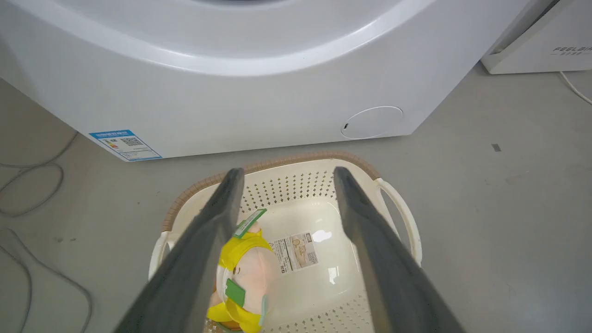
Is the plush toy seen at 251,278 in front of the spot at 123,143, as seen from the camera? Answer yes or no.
yes
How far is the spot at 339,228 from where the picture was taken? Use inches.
I'd estimate 16.9 inches.
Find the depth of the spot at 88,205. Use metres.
Its depth is about 0.465 metres.
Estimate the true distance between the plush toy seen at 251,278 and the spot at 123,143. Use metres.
That's roughly 0.341 metres.
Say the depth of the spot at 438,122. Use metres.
The spot at 438,122 sits about 0.553 metres away.
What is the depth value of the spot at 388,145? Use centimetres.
I'd say 52.3 centimetres.
